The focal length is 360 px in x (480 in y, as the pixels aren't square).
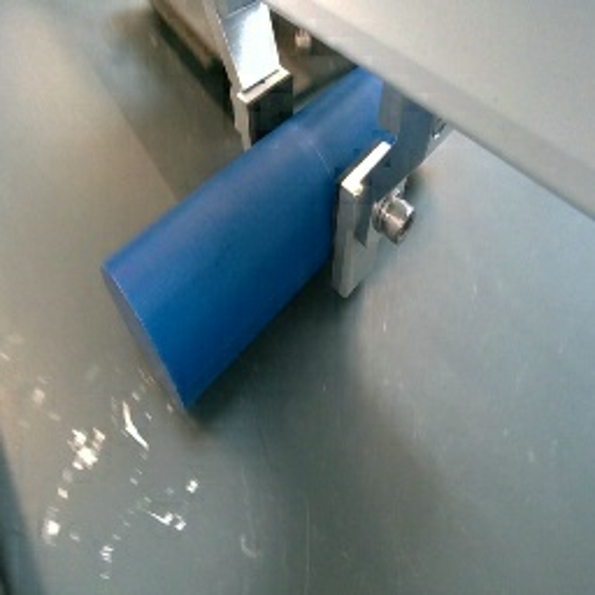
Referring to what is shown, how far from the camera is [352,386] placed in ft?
0.429

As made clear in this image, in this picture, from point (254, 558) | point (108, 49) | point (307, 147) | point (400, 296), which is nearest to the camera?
point (254, 558)

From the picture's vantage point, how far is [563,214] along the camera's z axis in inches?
6.94

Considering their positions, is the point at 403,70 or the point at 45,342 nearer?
the point at 403,70

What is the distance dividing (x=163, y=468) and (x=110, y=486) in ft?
0.053

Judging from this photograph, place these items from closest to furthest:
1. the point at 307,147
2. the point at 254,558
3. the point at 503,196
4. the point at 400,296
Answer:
the point at 254,558, the point at 307,147, the point at 400,296, the point at 503,196

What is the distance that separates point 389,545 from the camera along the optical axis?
10.9 centimetres

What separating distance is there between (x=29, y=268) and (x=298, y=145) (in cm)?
11.4

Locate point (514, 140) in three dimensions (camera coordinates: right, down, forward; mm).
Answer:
(37, -20, 60)

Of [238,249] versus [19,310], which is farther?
[19,310]

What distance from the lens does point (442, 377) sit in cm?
13.4

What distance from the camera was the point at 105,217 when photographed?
158mm

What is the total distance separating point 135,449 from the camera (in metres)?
0.117

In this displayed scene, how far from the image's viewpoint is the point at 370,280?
152 mm

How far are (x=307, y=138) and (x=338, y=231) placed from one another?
28 mm

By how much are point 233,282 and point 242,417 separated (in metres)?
0.036

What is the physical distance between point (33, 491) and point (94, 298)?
0.054 meters

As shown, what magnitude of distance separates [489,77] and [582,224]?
0.157m

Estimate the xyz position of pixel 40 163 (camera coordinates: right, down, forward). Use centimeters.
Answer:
(-11.8, -4.7, 17.0)

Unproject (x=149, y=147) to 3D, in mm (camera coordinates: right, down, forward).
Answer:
(-70, -56, 179)

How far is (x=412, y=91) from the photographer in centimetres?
7.0

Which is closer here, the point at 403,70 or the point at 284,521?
the point at 403,70

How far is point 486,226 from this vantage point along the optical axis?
169 mm
